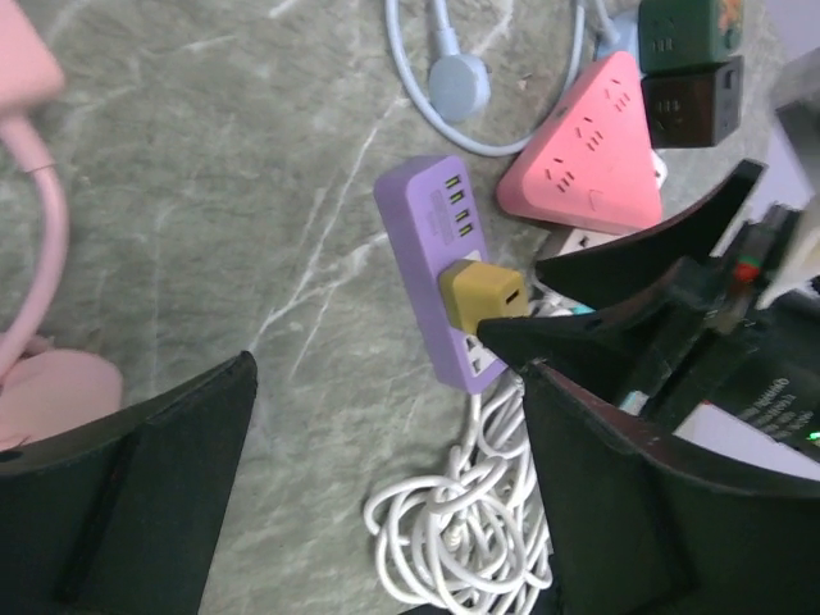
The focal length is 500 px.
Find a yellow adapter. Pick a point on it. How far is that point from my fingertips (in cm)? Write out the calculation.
Where the fingertips would meet: pixel (388, 370), depth ≈ 14.9 cm
Yellow adapter: pixel (479, 291), depth ≈ 27.4 cm
Forward = object depth - fingertip depth = 27.4 - 14.9 = 12.5 cm
Right of the fingertips ≈ 4.5 cm
Down from the fingertips ≈ -2.8 cm
Distance = sqrt(forward^2 + right^2 + down^2) = sqrt(12.5^2 + 4.5^2 + (-2.8)^2) = 13.6 cm
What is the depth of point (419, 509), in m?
0.379
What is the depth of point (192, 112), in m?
0.223
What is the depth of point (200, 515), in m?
0.112
